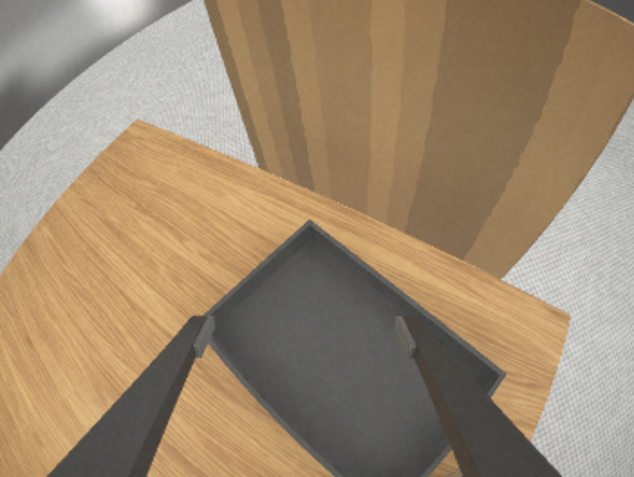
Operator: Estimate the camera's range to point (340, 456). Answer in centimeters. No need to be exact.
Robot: 30 cm
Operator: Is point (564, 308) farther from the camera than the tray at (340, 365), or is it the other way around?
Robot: point (564, 308)
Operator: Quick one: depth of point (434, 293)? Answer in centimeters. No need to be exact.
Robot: 39 cm
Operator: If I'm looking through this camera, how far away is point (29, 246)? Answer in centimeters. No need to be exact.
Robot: 50 cm
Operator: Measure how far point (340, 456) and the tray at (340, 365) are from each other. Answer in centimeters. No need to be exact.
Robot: 11 cm
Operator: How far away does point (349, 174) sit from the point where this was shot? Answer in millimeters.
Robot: 943 mm
